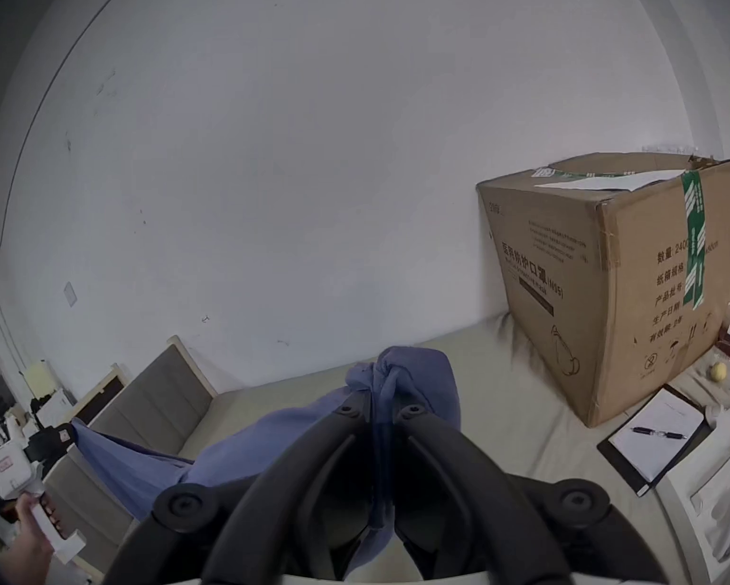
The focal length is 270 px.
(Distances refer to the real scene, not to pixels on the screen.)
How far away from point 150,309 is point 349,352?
1107 mm

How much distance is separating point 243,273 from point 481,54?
1208 mm

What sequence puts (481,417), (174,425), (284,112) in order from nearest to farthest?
(481,417) < (284,112) < (174,425)

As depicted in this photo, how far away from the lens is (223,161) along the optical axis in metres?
0.853

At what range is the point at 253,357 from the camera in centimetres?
118.5

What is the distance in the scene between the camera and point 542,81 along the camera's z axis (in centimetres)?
61.3

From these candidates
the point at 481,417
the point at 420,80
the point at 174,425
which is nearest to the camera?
the point at 481,417

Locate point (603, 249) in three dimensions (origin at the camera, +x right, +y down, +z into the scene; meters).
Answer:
(0.342, -0.058, 0.283)

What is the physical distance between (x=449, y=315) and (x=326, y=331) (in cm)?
49.2

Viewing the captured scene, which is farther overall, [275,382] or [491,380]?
[275,382]

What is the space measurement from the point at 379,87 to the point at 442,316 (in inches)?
33.78

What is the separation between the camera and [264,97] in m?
0.750

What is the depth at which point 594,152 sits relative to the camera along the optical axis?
677mm

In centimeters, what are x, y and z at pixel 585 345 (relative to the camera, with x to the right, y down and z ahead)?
(43.0, 10.9, 40.5)

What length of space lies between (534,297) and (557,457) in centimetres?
42.1

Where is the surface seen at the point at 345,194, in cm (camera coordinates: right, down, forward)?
(-6.9, -33.1, 87.0)

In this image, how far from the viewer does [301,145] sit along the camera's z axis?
0.815 m

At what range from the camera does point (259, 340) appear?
1140mm

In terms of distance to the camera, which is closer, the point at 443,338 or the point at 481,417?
the point at 481,417

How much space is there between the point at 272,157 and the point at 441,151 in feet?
1.906

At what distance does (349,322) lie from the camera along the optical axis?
3.468 feet

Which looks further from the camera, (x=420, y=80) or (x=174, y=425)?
(x=174, y=425)

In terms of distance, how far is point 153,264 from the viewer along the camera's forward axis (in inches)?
41.64
